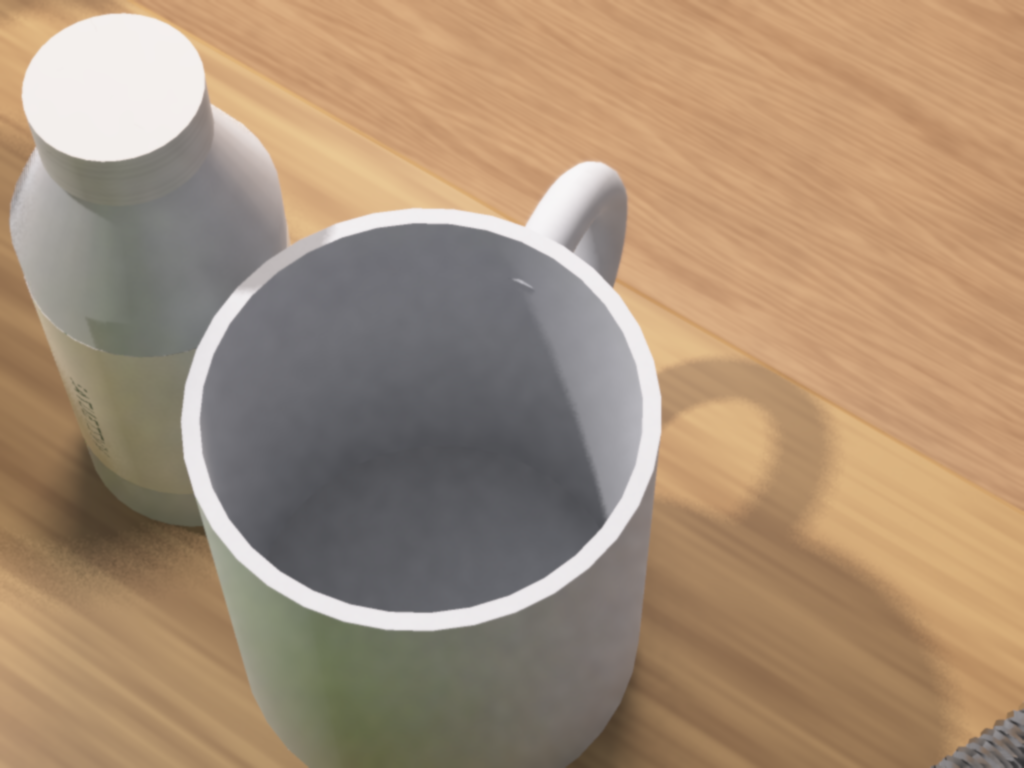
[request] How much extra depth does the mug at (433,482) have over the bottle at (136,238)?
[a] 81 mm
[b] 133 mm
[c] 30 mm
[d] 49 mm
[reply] a
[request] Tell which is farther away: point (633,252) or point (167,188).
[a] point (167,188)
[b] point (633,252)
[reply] b
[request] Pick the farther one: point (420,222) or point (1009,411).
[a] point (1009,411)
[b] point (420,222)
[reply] a
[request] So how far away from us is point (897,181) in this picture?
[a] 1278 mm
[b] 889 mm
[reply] a
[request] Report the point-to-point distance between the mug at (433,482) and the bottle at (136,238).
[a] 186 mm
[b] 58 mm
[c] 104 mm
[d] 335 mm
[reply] c
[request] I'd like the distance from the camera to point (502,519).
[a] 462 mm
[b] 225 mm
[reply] a
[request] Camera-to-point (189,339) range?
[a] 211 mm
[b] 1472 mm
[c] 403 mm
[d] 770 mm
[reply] c
